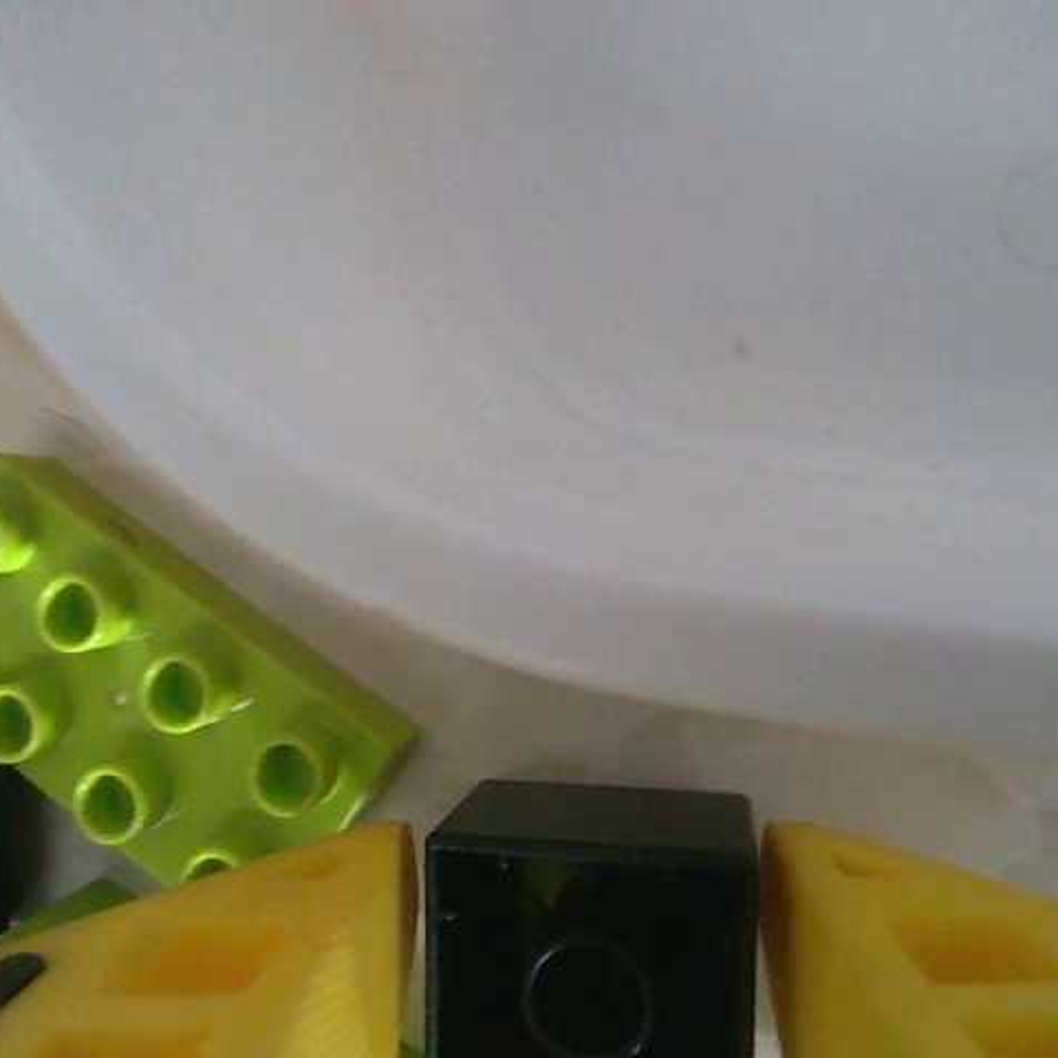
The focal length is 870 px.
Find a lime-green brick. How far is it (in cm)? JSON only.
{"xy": [203, 743], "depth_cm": 10.0}
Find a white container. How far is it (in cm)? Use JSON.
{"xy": [783, 358], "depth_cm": 9.7}
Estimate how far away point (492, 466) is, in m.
0.10
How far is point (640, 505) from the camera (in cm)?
10.2
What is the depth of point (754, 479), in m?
0.10
